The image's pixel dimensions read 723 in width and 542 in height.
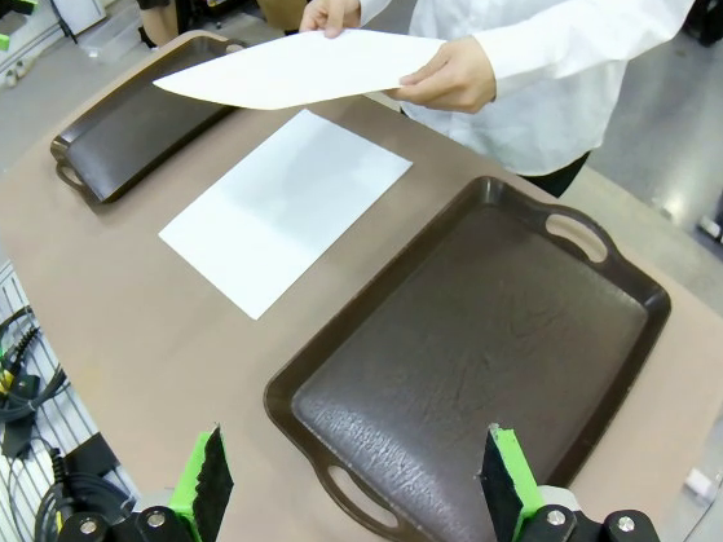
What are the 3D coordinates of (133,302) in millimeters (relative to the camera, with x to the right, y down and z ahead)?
(-293, 37, 553)

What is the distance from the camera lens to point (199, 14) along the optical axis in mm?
2768

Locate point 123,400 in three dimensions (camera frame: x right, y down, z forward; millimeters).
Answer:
(-278, 148, 482)

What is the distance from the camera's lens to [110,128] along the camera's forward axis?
2.491 feet

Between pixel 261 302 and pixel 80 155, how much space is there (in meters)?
0.511

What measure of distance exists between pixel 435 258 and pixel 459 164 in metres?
0.161

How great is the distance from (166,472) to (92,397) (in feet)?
0.473

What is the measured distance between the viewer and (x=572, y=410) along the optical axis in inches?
16.57

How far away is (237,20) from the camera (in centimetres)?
268.9

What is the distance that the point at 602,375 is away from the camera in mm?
436

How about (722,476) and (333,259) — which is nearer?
(333,259)

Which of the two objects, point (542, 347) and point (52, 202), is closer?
point (542, 347)

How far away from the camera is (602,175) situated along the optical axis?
5.458ft

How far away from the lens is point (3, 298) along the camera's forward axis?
29.63 inches

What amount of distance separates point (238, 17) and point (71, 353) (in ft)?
9.383

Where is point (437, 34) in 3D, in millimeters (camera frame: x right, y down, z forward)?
(118, -367, 654)

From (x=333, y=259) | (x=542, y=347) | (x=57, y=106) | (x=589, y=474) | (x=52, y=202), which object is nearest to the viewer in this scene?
(x=589, y=474)

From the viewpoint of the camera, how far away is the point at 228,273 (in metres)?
0.559

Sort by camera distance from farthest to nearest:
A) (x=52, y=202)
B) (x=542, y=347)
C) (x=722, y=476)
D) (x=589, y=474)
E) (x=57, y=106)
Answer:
(x=57, y=106)
(x=722, y=476)
(x=52, y=202)
(x=542, y=347)
(x=589, y=474)

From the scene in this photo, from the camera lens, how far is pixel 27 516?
530mm

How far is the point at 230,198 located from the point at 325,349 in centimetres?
27.5

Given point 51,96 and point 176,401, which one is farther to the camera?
point 51,96

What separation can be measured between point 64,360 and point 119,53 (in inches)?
122.09
